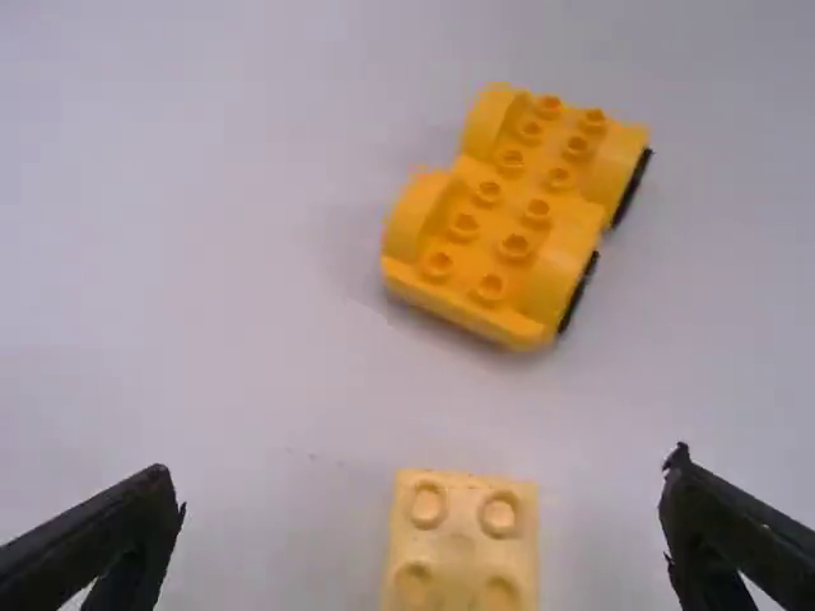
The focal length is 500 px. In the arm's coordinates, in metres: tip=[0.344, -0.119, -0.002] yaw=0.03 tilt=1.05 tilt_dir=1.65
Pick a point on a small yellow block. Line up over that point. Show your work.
Small yellow block: pixel (461, 547)
Where the gripper would land: (428, 508)
Error right in the image ~ 0.007 m
Error up in the image ~ -0.008 m
Image right, in the arm's axes = (cos(yaw), sin(yaw)) = (cos(0.03), sin(0.03)) = (1.000, 0.030)
Image up, in the arm's axes = (-sin(yaw), cos(yaw)) = (-0.030, 1.000)
Move = error right * image right + error up * image up = 0.007 * (1.000, 0.030) + (-0.008) * (-0.030, 1.000) = (0.007, -0.008) m
New position = tip + move = (0.344, -0.119) + (0.007, -0.008) = (0.351, -0.127) m
Length of the move = sqrt(0.007**2 + (-0.008)**2) = 0.011 m
Lined up before moving (within 0.02 m)? 0.011 < 0.02, so yes
